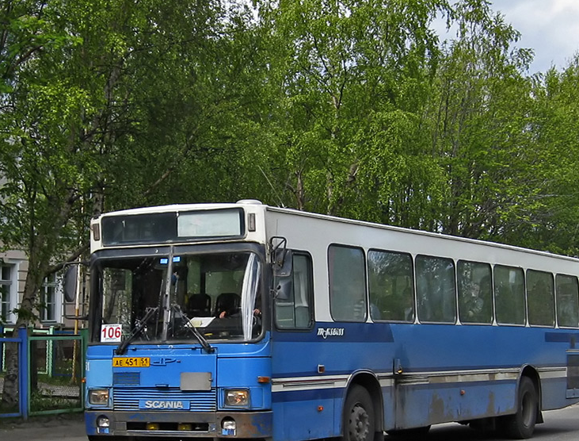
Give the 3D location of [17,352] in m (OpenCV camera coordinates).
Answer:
(-4.75, 2.31, 19.25)

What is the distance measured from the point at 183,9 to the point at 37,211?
5572 millimetres

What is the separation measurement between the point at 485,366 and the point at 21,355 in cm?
803

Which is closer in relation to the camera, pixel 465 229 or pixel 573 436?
pixel 573 436

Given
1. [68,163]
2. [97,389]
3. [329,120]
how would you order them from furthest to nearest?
1. [329,120]
2. [68,163]
3. [97,389]

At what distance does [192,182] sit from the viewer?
21.5 metres

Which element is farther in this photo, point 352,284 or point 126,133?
point 126,133

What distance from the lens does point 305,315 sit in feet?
44.3

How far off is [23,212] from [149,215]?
6.17 m

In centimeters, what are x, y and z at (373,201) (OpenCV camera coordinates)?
(249, -55, 3228)

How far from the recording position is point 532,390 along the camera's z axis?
65.1 ft

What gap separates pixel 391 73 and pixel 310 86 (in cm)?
248

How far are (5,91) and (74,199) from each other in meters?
3.76

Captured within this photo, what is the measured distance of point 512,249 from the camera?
1956 centimetres

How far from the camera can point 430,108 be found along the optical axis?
36.6 meters

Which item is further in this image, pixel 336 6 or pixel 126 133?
pixel 336 6

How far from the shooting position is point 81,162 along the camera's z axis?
60.5ft

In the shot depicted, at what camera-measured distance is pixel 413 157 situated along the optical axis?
3159cm

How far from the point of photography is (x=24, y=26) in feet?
56.9

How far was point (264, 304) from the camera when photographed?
12.7m

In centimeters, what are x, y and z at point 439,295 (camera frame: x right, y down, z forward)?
(232, 116, 1682)

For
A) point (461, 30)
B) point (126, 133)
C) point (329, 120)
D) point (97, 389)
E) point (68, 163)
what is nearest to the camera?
point (97, 389)

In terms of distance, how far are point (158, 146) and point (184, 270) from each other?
8198 millimetres
